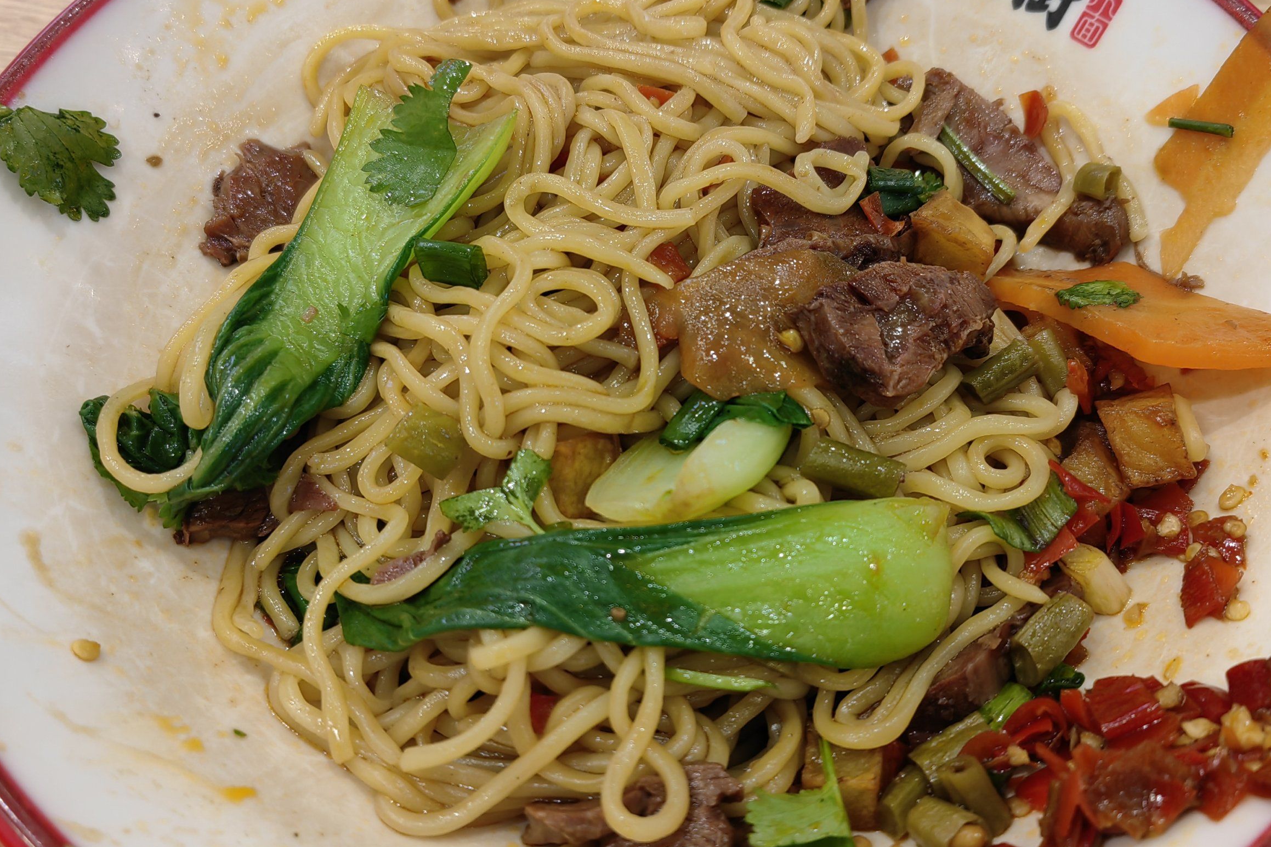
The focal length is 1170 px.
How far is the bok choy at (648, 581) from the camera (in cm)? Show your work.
Opposite edges: (338, 615), (953, 573)
Real size ~ 8.8 cm
Apparent size = sqrt((953 - 338)**2 + (615 - 573)**2) = 616 px
Depth = focal length * real size / apparent size = 1170 * 8.8 / 616 = 16.7 cm
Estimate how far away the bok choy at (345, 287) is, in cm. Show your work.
Opposite edges: (453, 64), (169, 517)
Real size ~ 9.2 cm
Apparent size = sqrt((453 - 169)**2 + (517 - 64)**2) = 535 px
Depth = focal length * real size / apparent size = 1170 * 9.2 / 535 = 20.1 cm
